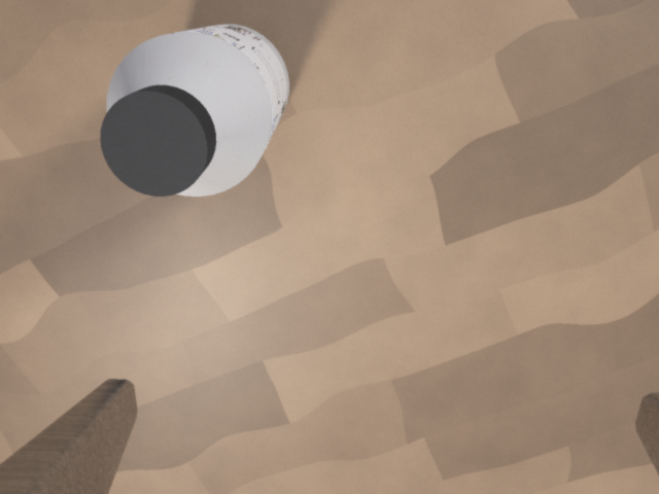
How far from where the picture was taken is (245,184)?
11.79 inches

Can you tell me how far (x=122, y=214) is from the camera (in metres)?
0.31

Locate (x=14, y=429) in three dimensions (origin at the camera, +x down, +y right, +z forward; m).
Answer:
(0.116, -0.200, 0.366)

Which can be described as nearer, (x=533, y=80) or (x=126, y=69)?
(x=126, y=69)

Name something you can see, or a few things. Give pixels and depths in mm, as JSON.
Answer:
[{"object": "bottle", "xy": [194, 110], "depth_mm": 159}]

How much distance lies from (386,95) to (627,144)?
0.411ft

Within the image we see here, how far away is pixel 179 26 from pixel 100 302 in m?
0.16

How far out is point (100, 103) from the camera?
284mm

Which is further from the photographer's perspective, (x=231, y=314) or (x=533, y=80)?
(x=231, y=314)

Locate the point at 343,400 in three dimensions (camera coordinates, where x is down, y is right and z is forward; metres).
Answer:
(0.095, 0.009, 0.353)

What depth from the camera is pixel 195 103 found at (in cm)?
16.4

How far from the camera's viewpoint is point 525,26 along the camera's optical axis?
0.27m

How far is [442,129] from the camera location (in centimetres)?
28.7

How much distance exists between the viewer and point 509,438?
363 mm

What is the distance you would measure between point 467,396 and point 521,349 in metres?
0.04

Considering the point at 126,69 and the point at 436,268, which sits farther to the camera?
the point at 436,268

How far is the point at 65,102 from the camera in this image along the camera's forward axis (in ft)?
0.93

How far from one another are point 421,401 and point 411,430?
2.3 cm
